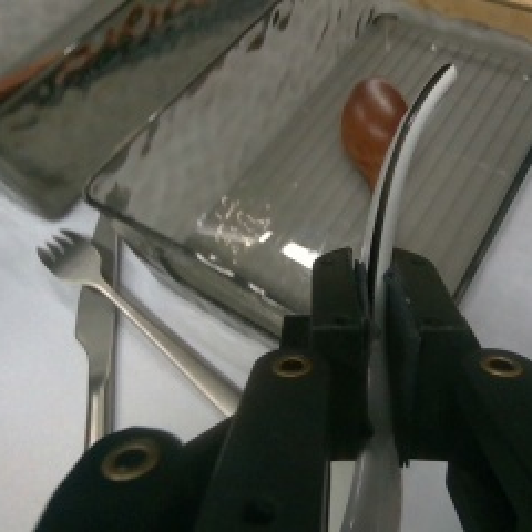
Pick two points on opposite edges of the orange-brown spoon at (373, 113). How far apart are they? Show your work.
Actual size ≈ 5.2 cm
Opposite edges: (353, 162), (386, 82)
Apparent size = √((386 - 353)² + (162 - 82)²) = 87 px
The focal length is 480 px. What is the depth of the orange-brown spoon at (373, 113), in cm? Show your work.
Depth = focal length · actual size / apparent size = 480 · 5.2 / 87 = 28.7 cm
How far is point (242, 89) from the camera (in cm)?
25.9
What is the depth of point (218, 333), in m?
0.243
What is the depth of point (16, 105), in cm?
23.5
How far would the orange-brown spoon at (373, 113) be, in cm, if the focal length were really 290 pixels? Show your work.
Depth = focal length · actual size / apparent size = 290 · 5.2 / 87 = 17.3 cm
